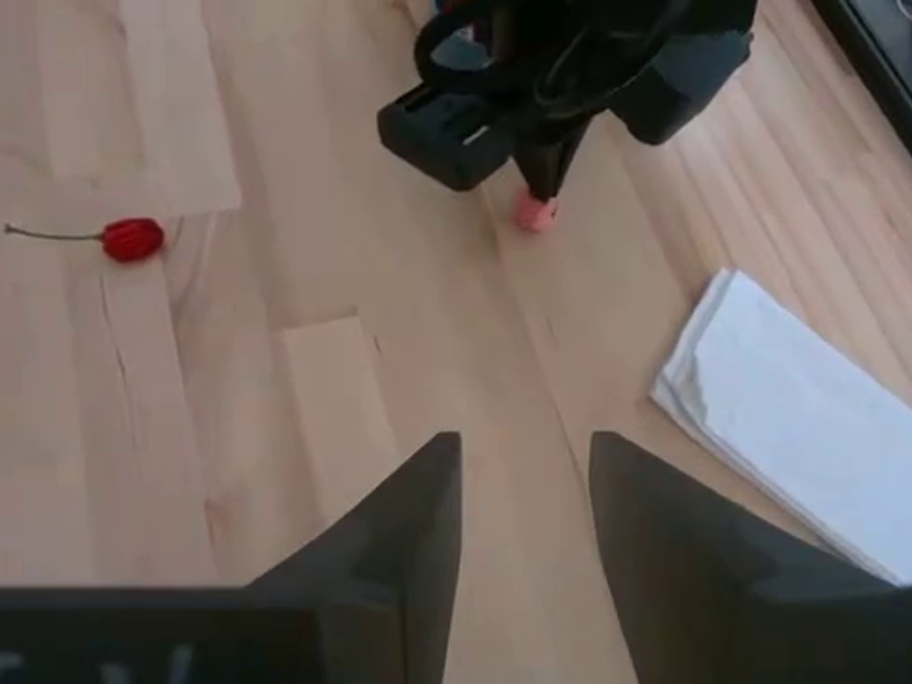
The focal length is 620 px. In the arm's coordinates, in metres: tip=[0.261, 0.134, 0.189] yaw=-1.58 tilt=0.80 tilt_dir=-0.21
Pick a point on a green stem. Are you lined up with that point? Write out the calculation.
Green stem: pixel (10, 228)
Going straight down, the gripper lands at: (410, 556)
Gap right in the picture ≈ -0.210 m
Gap up in the picture ≈ 0.150 m
Picture right, in the arm's axes = (cos(yaw), sin(yaw)) = (cos(-1.58), sin(-1.58)) = (-0.009, -1.000)
Picture up, in the arm's axes = (-sin(yaw), cos(yaw)) = (1.000, -0.009)
Move = gap right × picture right + gap up × picture up = -0.210 × (-0.009, -1.000) + 0.150 × (1.000, -0.009) = (0.152, 0.209) m
Goal = tip + move = (0.261, 0.134) + (0.152, 0.209) = (0.413, 0.343) m
Distance to move = √(0.152² + 0.209²) = 0.258 m
Lined up (within 0.02 m)? 0.258 ≥ 0.02, so no
